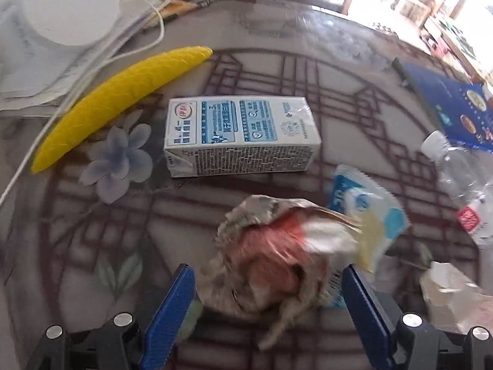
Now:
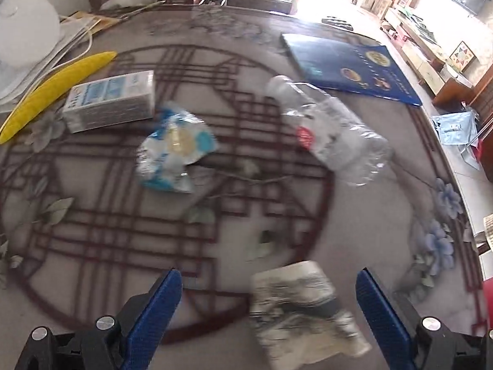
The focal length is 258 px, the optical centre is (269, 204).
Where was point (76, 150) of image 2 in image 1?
[185, 211]
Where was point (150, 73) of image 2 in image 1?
[303, 103]
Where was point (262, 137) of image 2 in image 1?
[427, 211]
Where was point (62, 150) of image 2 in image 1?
[159, 208]
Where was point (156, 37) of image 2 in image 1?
[256, 37]
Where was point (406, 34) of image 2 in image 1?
[447, 46]
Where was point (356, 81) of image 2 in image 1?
[473, 133]
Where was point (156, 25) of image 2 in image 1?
[249, 20]
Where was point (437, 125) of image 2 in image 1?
hidden
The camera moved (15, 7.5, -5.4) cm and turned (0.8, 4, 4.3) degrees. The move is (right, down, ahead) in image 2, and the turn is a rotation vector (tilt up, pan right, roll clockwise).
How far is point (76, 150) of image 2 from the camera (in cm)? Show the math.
In image 1: (185, 211)
Lens distortion: too large to triangulate
Depth by eye ~ 22.9 cm
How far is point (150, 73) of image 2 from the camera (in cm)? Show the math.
In image 1: (303, 103)
Lens distortion: too large to triangulate
Depth by eye ~ 25.3 cm
